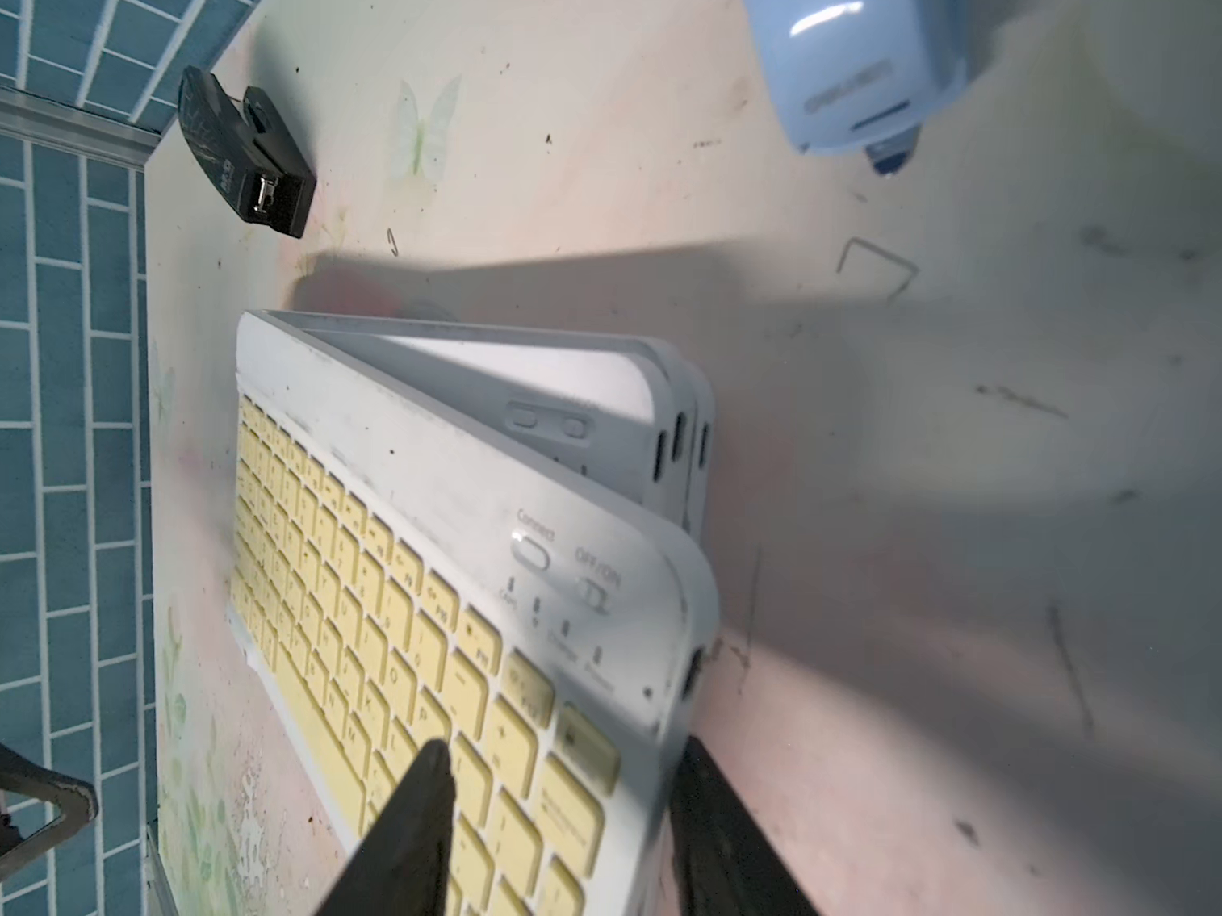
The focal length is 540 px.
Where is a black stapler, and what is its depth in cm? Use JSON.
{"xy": [246, 154], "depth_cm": 25.0}
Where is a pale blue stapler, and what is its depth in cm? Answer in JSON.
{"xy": [846, 49], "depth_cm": 7.5}
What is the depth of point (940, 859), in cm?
9.1
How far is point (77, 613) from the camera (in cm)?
58.2
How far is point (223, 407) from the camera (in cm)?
38.1
